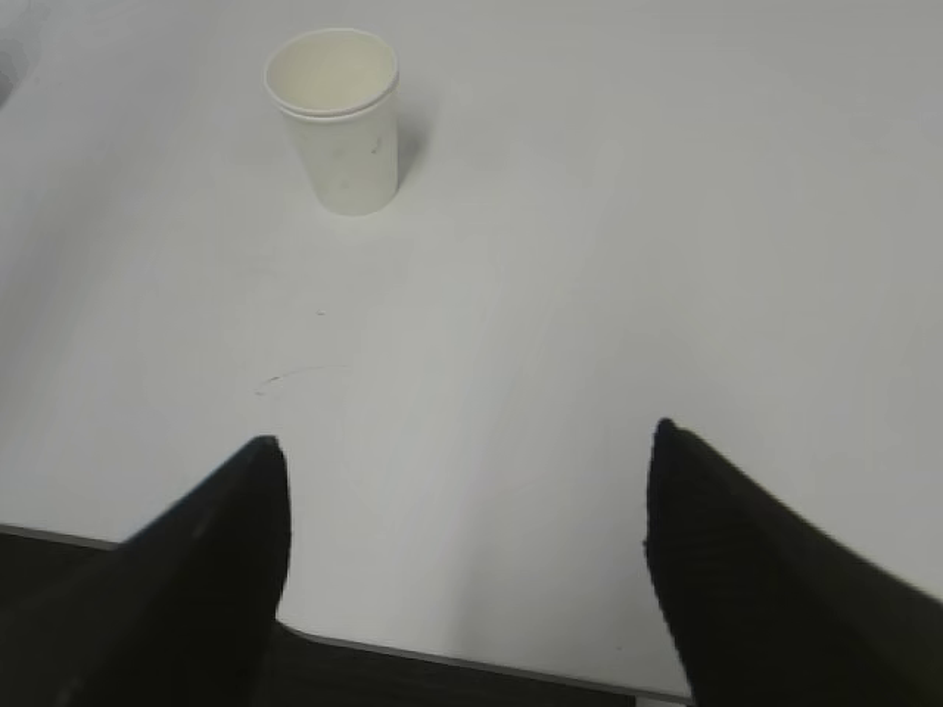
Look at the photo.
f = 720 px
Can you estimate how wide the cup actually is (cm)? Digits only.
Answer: 6.2
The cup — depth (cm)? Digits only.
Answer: 38.4
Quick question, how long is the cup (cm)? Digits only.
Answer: 10.5
